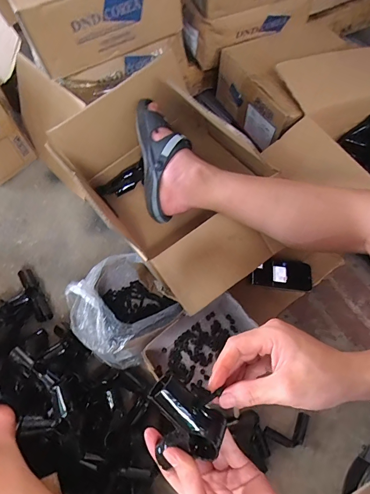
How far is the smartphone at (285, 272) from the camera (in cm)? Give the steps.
Edges: (250, 275), (312, 283)
True size across the line of sight ≈ 14.5 cm
Apparent size = √((312 − 250)² + (283 − 275)²) = 63 px
Focal length ≈ 330 px
Distance from the camera = focal length × true size ÷ apparent size = 330 × 14.5 ÷ 63 = 76.0 cm
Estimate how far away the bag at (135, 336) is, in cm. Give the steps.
Edges: (71, 283), (139, 365)
True size across the line of sight ≈ 22.2 cm
Apparent size = √((139 − 71)² + (365 − 283)²) = 107 px
Distance from the camera = focal length × true size ÷ apparent size = 330 × 22.2 ÷ 107 = 68.5 cm
